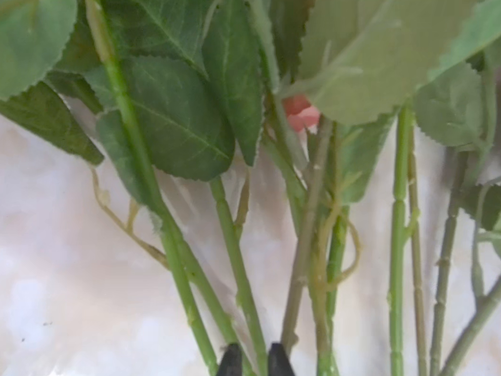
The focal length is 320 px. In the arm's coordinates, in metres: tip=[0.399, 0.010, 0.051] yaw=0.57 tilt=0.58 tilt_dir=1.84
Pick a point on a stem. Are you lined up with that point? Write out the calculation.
Stem: at (237, 260)
Going straight down, the gripper lands at: (238, 317)
Error right in the picture ≈ -0.001 m
Error up in the picture ≈ 0.023 m
Picture right, in the arm's axes = (cos(yaw), sin(yaw)) = (cos(0.57), sin(0.57)) = (0.842, 0.540)
Picture up, in the arm's axes = (-sin(yaw), cos(yaw)) = (-0.540, 0.842)
Move = error right × picture right + error up × picture up = -0.001 × (0.842, 0.540) + 0.023 × (-0.540, 0.842) = (-0.013, 0.019) m
Goal = tip + move = (0.399, 0.010) + (-0.013, 0.019) = (0.386, 0.029) m
Distance to move = √((-0.013)² + 0.019²) = 0.023 m
Lined up (within 0.02 m)? 0.023 ≥ 0.02, so no
